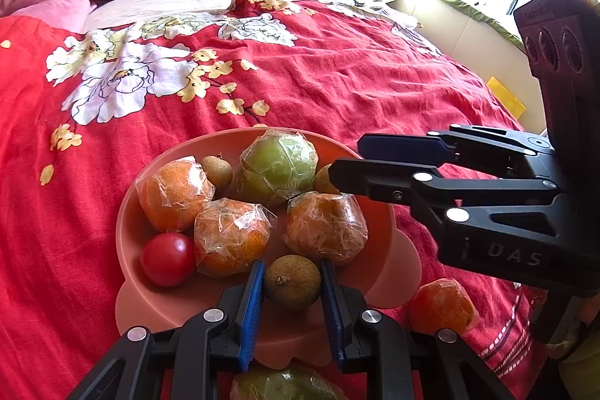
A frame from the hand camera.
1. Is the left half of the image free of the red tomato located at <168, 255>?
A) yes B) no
B)
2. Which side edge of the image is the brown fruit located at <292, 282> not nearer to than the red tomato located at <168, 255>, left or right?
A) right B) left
B)
